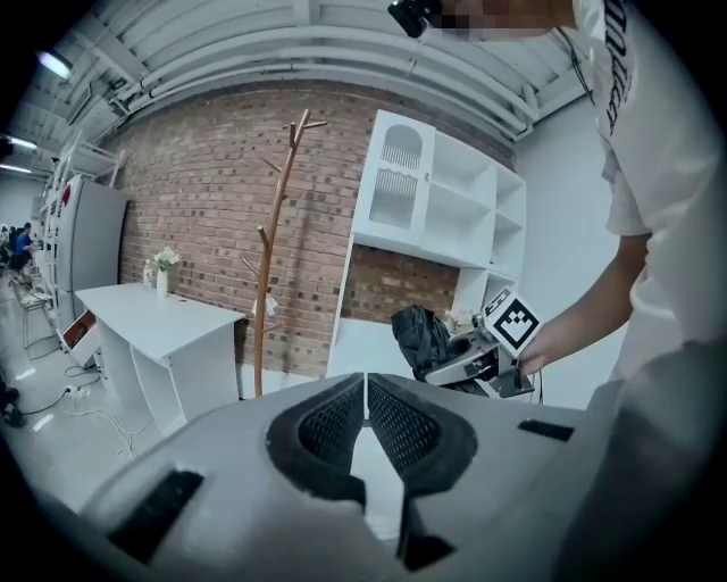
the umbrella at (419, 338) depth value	26 cm
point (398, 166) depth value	64 cm
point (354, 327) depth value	95 cm
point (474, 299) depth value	83 cm
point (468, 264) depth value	80 cm
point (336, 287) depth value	100 cm
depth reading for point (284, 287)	96 cm
